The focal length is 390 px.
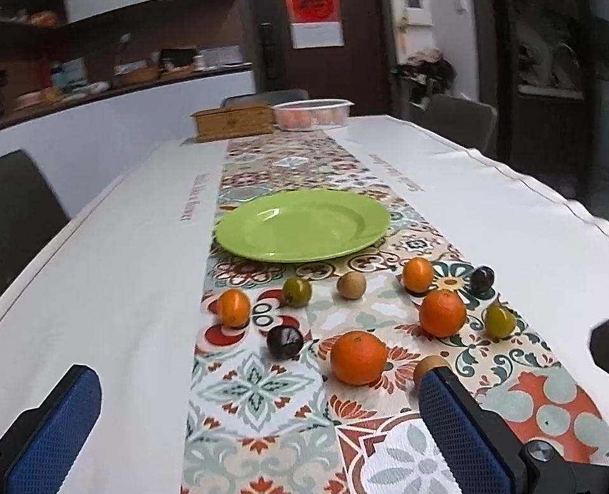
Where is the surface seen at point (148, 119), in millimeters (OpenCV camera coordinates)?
(-888, -753, 2043)

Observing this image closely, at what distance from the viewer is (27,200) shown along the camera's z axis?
1.015 m

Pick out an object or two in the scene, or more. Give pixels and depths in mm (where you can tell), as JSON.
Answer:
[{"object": "clear tub", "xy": [313, 114]}, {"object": "green plate", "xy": [302, 224], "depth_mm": 522}, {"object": "patterned runner", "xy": [264, 462], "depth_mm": 214}, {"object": "table", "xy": [100, 310], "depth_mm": 376}, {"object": "tan fruit", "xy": [429, 365]}, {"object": "dark plum", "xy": [285, 341], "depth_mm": 292}]

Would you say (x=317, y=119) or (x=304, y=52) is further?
(x=304, y=52)

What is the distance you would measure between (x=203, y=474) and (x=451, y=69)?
8.368 ft

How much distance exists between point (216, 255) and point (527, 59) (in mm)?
2531

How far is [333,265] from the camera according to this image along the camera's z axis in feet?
1.398

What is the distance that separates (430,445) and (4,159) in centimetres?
135.3

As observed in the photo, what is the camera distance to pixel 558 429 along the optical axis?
0.663 feet

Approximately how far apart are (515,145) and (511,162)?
11.2 cm

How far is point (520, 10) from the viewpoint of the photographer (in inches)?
86.86

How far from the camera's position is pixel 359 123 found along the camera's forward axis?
50.81 inches

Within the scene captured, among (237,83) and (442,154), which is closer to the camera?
(442,154)

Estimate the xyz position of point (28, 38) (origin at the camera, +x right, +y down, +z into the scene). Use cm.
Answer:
(-156.6, -126.2, 161.0)

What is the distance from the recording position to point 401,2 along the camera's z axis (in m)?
2.194

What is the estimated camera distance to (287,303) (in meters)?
0.360

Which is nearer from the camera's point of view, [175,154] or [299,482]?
[299,482]

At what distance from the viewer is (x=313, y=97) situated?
2591 millimetres
